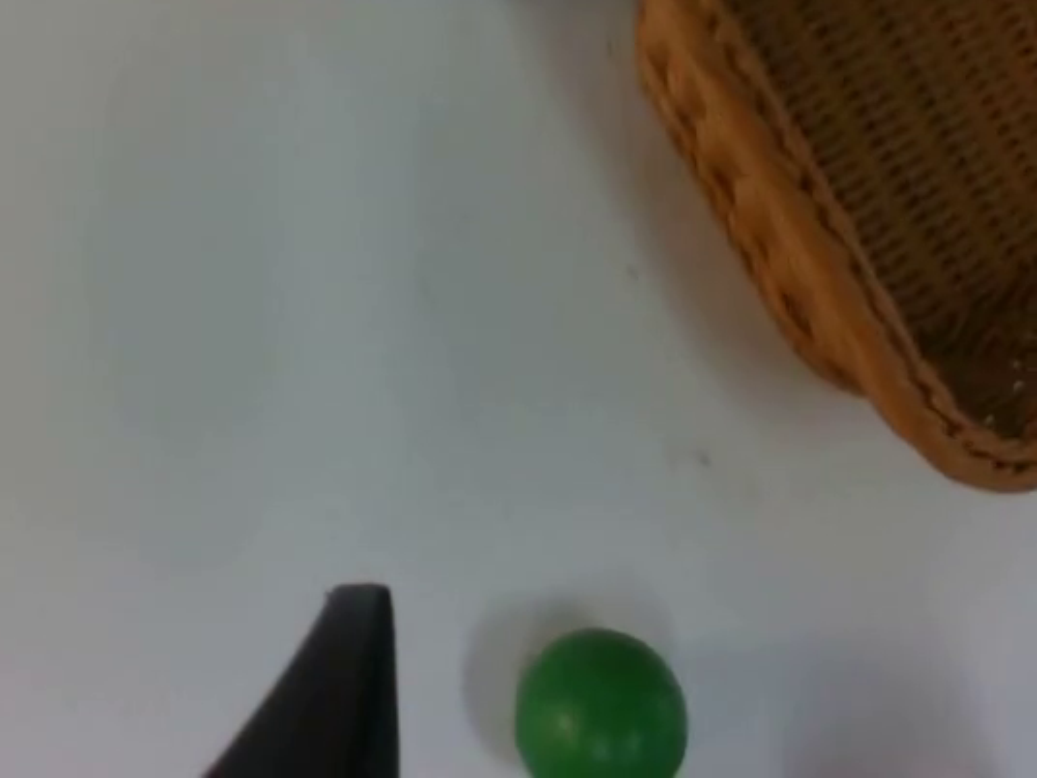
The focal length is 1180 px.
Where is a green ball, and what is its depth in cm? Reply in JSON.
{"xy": [598, 705], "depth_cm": 28.1}
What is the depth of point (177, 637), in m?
0.288
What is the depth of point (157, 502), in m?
0.293
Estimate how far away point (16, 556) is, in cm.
28.0
